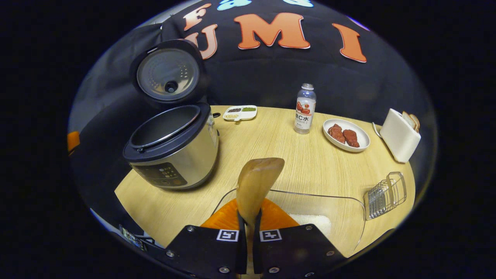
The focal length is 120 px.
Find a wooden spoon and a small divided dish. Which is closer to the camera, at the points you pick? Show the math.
Wooden spoon: pixel (260, 171), depth ~ 8.9 cm
Small divided dish: pixel (236, 115), depth ~ 57.0 cm
Comparison: 8.9 < 57.0
Answer: wooden spoon
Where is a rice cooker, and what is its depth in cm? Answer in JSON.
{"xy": [171, 148], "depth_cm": 16.9}
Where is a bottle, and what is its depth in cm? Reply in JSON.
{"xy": [307, 97], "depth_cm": 33.6}
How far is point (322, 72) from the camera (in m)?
0.439
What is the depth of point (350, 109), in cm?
49.5
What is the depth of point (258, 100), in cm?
69.0
